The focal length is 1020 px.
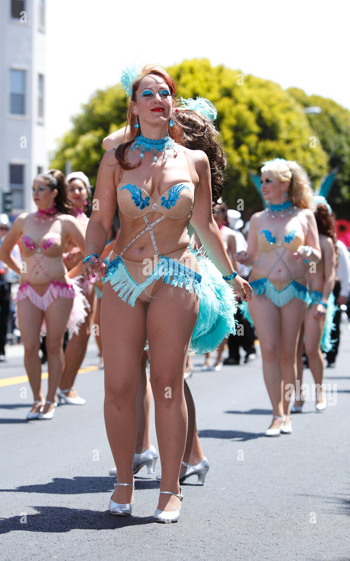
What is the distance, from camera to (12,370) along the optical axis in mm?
14849

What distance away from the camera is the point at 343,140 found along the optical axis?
70.7 meters

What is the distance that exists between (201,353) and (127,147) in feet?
4.52

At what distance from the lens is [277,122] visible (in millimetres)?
51175

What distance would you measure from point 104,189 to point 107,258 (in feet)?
10.5

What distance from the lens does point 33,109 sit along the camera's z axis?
4213 centimetres

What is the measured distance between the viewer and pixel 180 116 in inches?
246

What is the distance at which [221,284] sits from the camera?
6037mm

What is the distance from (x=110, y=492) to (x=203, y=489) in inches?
23.1

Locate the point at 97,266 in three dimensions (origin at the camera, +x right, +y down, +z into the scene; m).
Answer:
(-0.39, -0.07, 5.16)

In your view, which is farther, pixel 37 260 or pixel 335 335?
pixel 335 335

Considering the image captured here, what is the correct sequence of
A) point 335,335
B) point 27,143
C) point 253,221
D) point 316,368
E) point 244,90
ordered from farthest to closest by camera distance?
point 244,90
point 27,143
point 335,335
point 316,368
point 253,221

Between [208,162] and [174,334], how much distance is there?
100 cm

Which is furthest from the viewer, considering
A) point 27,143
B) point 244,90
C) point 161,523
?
point 244,90

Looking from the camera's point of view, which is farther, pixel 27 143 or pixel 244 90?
pixel 244 90

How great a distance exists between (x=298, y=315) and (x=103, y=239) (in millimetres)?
3697

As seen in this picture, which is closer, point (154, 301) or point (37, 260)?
point (154, 301)

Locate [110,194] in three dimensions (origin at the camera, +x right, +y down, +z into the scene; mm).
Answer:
(-337, -451, 5327)

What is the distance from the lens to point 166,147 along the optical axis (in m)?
5.44

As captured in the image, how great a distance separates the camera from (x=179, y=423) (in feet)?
17.4

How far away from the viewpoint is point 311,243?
893cm

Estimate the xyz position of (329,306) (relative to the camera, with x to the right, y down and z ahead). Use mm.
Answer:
(1687, 279, 11126)

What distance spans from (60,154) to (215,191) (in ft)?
163
